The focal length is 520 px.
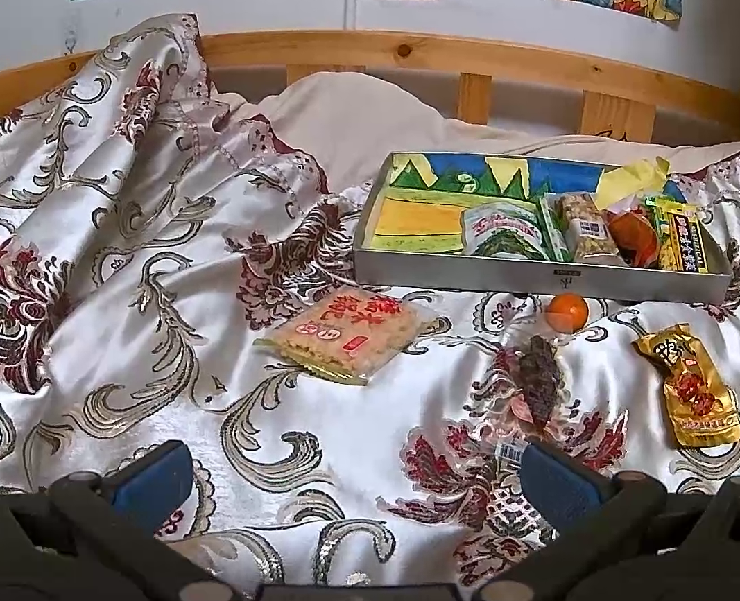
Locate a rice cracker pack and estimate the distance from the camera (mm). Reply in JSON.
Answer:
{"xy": [344, 334], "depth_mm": 340}

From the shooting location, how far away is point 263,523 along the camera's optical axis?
0.223 m

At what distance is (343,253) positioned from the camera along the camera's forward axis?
49.5 cm

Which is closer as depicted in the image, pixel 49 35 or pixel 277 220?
pixel 277 220

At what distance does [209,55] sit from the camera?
2.386 ft

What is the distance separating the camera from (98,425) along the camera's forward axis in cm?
25.2

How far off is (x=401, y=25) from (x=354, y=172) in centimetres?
28.9

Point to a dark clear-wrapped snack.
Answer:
(539, 381)

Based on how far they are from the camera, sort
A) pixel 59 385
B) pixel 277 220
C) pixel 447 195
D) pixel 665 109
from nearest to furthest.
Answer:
pixel 59 385 → pixel 277 220 → pixel 447 195 → pixel 665 109

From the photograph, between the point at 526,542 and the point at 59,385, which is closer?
the point at 526,542

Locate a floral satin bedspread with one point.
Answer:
[77,270]

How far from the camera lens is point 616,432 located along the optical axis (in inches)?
11.14

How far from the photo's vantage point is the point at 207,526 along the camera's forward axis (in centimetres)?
21.2

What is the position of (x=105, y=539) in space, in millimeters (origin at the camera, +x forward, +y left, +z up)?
(68, 42, -38)

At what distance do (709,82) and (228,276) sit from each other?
2.688ft

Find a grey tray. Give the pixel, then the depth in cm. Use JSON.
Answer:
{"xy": [535, 277], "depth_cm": 42.3}

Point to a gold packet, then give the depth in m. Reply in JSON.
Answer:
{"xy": [691, 388], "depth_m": 0.297}

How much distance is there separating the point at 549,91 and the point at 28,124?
70.3cm

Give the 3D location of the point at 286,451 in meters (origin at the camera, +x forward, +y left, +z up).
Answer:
(0.273, 0.046, -0.083)

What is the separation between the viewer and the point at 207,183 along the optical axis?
520mm

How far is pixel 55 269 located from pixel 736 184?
0.743 meters

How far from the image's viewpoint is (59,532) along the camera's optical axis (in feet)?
0.248
